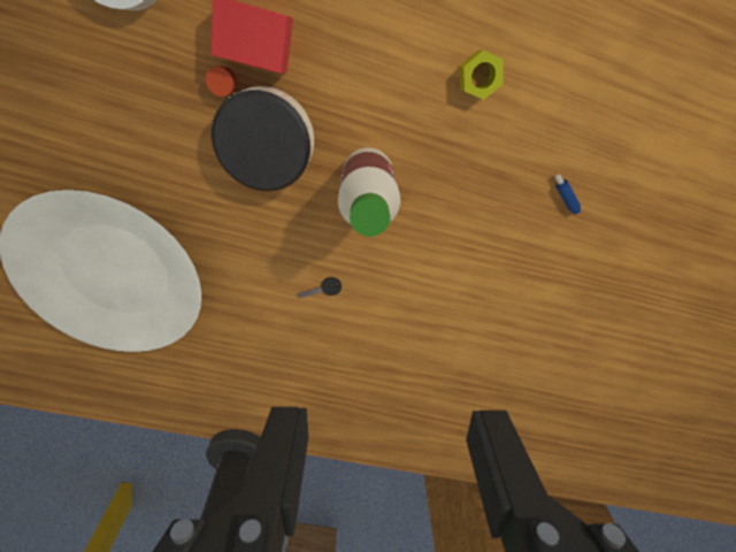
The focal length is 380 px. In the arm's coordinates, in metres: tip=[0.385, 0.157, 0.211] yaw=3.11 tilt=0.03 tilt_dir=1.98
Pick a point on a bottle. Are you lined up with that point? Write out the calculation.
Bottle: at (368, 192)
Going straight down, the gripper lands at: (372, 212)
Offset right in the image ≈ -0.003 m
Offset up in the image ≈ 0.010 m
Image right, in the arm's axes = (cos(yaw), sin(yaw)) = (cos(3.11), sin(3.11)) = (-1.000, 0.032)
Image up, in the arm's axes = (-sin(yaw), cos(yaw)) = (-0.032, -1.000)
Move = offset right × image right + offset up × image up = -0.003 × (-1.000, 0.032) + 0.010 × (-0.032, -1.000) = (0.003, -0.010) m
New position = tip + move = (0.385, 0.157) + (0.003, -0.010) = (0.388, 0.147) m
Length of the move = √(0.003² + (-0.010)²) = 0.010 m
Lined up (within 0.02 m)? 0.010 < 0.02, so yes
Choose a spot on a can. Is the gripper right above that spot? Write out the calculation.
Can: at (262, 138)
Going straight down, the gripper lands at: (372, 212)
Offset right in the image ≈ -0.093 m
Offset up in the image ≈ 0.034 m
Image right, in the arm's axes = (cos(yaw), sin(yaw)) = (cos(3.11), sin(3.11)) = (-1.000, 0.032)
Image up, in the arm's axes = (-sin(yaw), cos(yaw)) = (-0.032, -1.000)
Move = offset right × image right + offset up × image up = -0.093 × (-1.000, 0.032) + 0.034 × (-0.032, -1.000) = (0.092, -0.037) m
New position = tip + move = (0.385, 0.157) + (0.092, -0.037) = (0.477, 0.120) m
Length of the move = √(0.092² + (-0.037)²) = 0.099 m
Lined up (within 0.02 m)? 0.099 ≥ 0.02, so no
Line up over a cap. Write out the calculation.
Cap: at (221, 81)
Going straight down, the gripper lands at: (372, 212)
Offset right in the image ≈ -0.126 m
Offset up in the image ≈ 0.075 m
Image right, in the arm's axes = (cos(yaw), sin(yaw)) = (cos(3.11), sin(3.11)) = (-1.000, 0.032)
Image up, in the arm's axes = (-sin(yaw), cos(yaw)) = (-0.032, -1.000)
Move = offset right × image right + offset up × image up = -0.126 × (-1.000, 0.032) + 0.075 × (-0.032, -1.000) = (0.124, -0.079) m
New position = tip + move = (0.385, 0.157) + (0.124, -0.079) = (0.509, 0.078) m
Length of the move = √(0.124² + (-0.079)²) = 0.147 m
Lined up to begin with (within 0.02 m)? 0.147 ≥ 0.02, so no
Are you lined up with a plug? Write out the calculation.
Plug: at (567, 194)
Going straight down, the gripper lands at: (372, 212)
Offset right in the image ≈ 0.197 m
Offset up in the image ≈ -0.017 m (as if seen from straight overhead; perspective puts the point's pixel above the landing spot)
Image right, in the arm's axes = (cos(yaw), sin(yaw)) = (cos(3.11), sin(3.11)) = (-1.000, 0.032)
Image up, in the arm's axes = (-sin(yaw), cos(yaw)) = (-0.032, -1.000)
Move = offset right × image right + offset up × image up = 0.197 × (-1.000, 0.032) + (-0.017) × (-0.032, -1.000) = (-0.196, 0.023) m
New position = tip + move = (0.385, 0.157) + (-0.196, 0.023) = (0.189, 0.180) m
Length of the move = √((-0.196)² + 0.023²) = 0.197 m
Lined up (within 0.02 m)? 0.197 ≥ 0.02, so no
